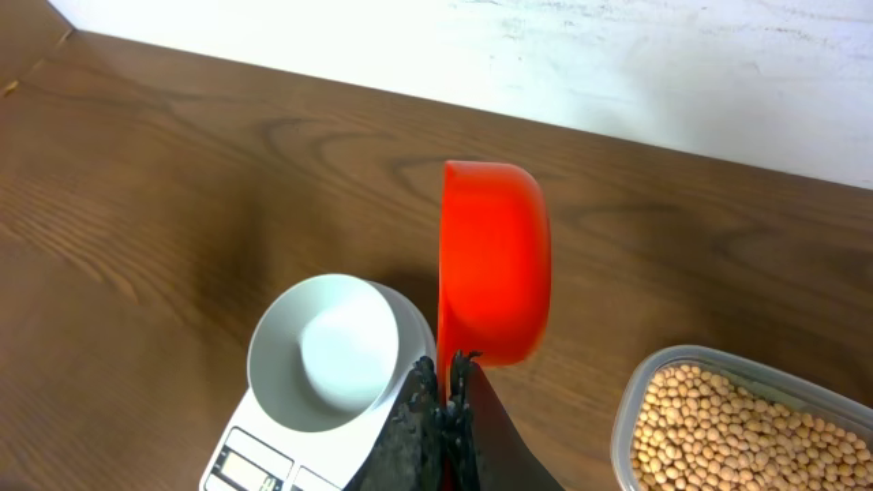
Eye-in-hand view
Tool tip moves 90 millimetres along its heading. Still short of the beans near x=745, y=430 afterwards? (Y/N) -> Y
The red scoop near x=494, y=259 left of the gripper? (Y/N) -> N
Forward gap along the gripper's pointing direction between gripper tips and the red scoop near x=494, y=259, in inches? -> The approach depth from the fingertips to the red scoop near x=494, y=259 is about 0.8 inches.
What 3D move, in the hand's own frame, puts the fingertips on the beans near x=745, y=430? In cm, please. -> In the gripper's frame, the offset from the fingertips to the beans near x=745, y=430 is 20.0 centimetres to the right, 15.5 centimetres down and 13.5 centimetres forward.
